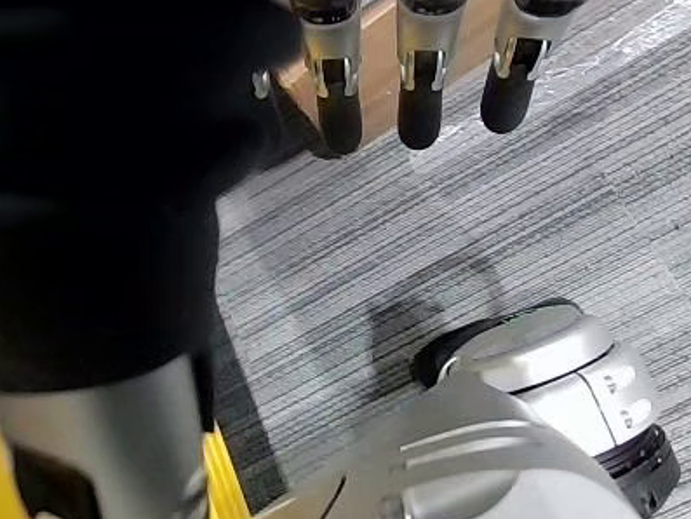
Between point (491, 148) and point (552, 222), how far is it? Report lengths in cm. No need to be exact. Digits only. 10
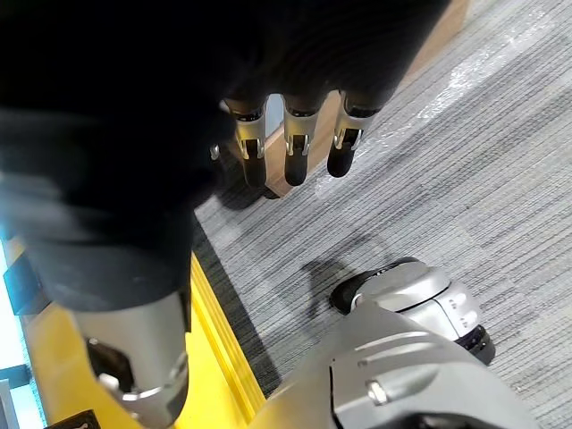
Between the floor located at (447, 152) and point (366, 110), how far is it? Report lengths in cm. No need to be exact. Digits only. 50
